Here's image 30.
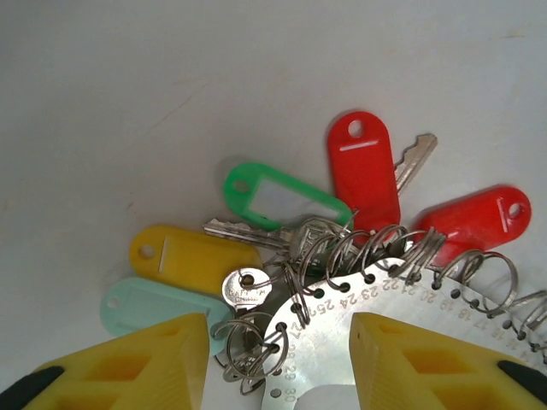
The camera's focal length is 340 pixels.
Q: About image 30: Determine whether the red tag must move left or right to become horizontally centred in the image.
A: left
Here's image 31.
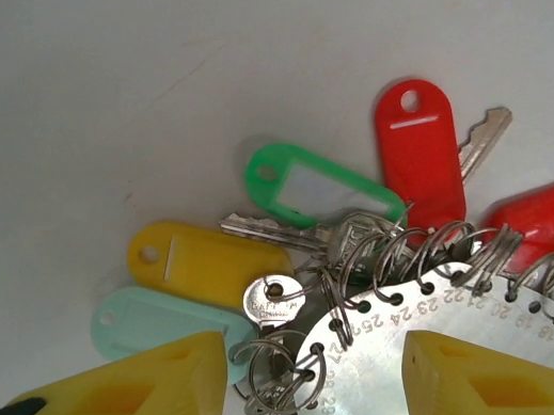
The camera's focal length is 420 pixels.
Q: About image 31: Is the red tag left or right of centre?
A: right
